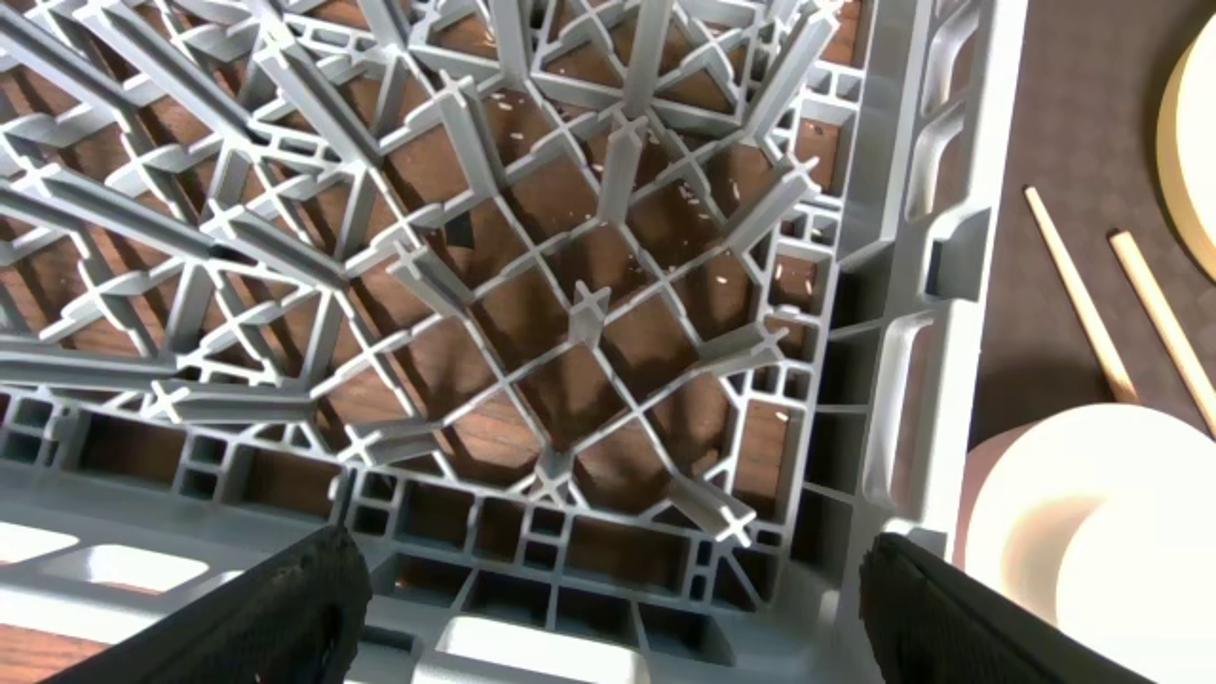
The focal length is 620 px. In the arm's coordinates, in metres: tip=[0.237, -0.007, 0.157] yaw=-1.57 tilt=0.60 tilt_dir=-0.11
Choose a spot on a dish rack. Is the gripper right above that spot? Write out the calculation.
Dish rack: at (137, 472)
Going straight down, the gripper lands at: (579, 476)
Error right in the image ≈ -0.177 m
Error up in the image ≈ 0.000 m
Image right, in the arm's axes = (cos(yaw), sin(yaw)) = (cos(-1.57), sin(-1.57)) = (0.001, -1.000)
Image up, in the arm's axes = (-sin(yaw), cos(yaw)) = (1.000, 0.001)
Move = error right * image right + error up * image up = -0.177 * (0.001, -1.000) + 0.000 * (1.000, 0.001) = (0.000, 0.177) m
Target = tip + move = (0.237, -0.007) + (0.000, 0.177) = (0.237, 0.170) m
Length of the move = sqrt(0.000^2 + 0.177^2) = 0.177 m
Lined up (within 0.02 m)? 0.177 >= 0.02, so no
